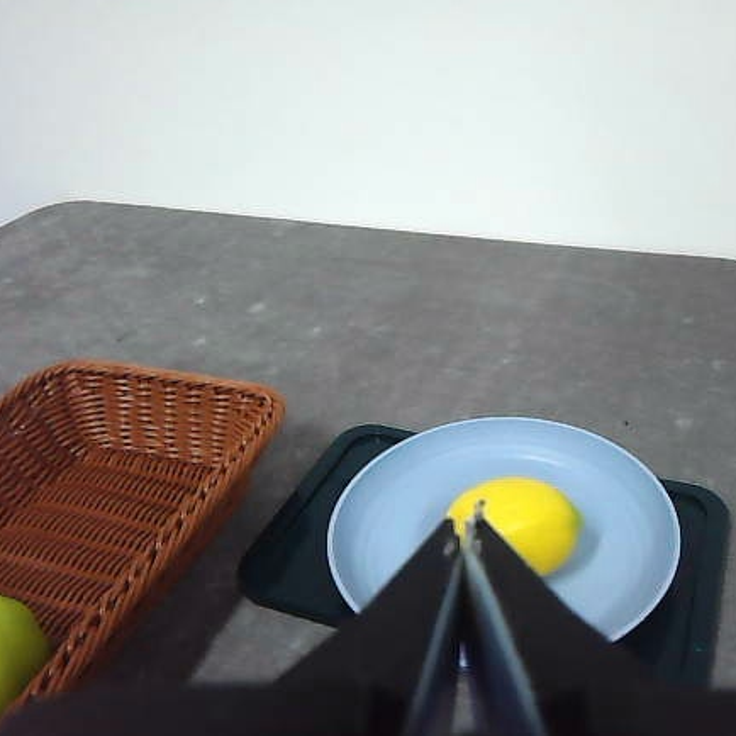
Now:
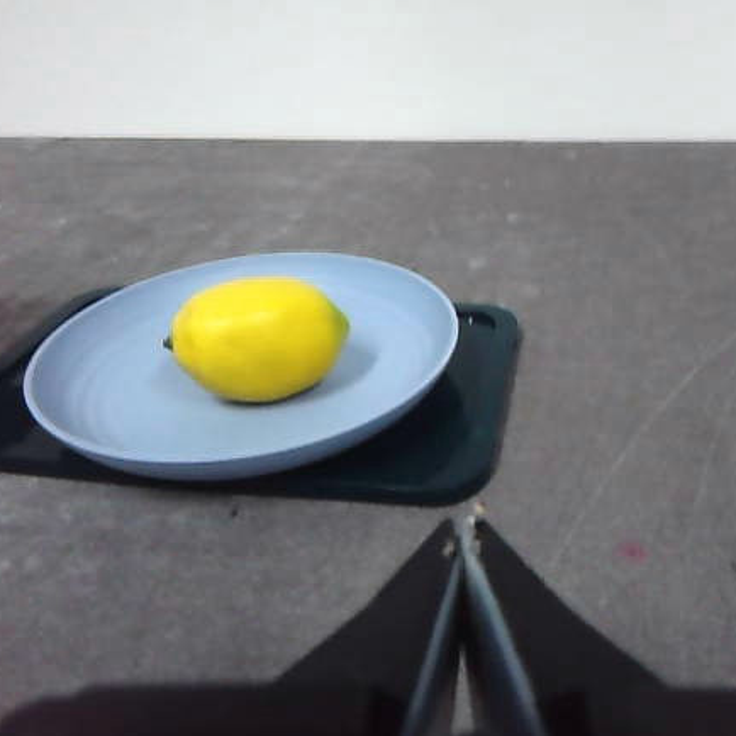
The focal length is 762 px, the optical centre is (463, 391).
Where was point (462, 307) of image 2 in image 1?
[673, 486]
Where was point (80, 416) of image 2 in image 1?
[364, 576]
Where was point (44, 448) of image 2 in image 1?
[337, 601]
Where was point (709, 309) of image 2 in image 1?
out of view
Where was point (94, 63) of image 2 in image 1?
[338, 164]
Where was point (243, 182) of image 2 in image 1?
[464, 294]
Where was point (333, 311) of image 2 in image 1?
[574, 514]
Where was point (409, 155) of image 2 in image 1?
[614, 270]
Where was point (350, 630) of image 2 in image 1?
on the gripper
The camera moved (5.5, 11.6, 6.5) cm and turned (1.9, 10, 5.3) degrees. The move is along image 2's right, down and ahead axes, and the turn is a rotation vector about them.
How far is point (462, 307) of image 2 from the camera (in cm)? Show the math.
Same point in image 1: (673, 486)
Lens distortion: small
With the camera's turn undone = (673, 486) rotated by (-1.9, -10, -5.3) degrees = (545, 495)
Disparity in y = 495 - 307 = 188 px
Pixels from centre = 495 - 391 = 104 px
Depth = (focal length * move down - pixels from centre * move ahead) / disparity = (762 * 11.6 - 104 * 6.5) / 188 = (8839.2 - 676) / 188 = 8163.2 / 188 = 43.4 cm
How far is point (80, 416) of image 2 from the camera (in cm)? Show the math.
Same point in image 1: (364, 576)
Lens distortion: small
With the camera's turn undone = (364, 576) rotated by (-1.9, -10, -5.3) degrees = (243, 626)
Disparity in y = 626 - 416 = 210 px
Pixels from centre = 626 - 391 = 235 px
Depth = (focal length * move down - pixels from centre * move ahead) / disparity = (762 * 11.6 - 235 * 6.5) / 210 = (8839.2 - 1527.5) / 210 = 7311.7 / 210 = 34.8 cm
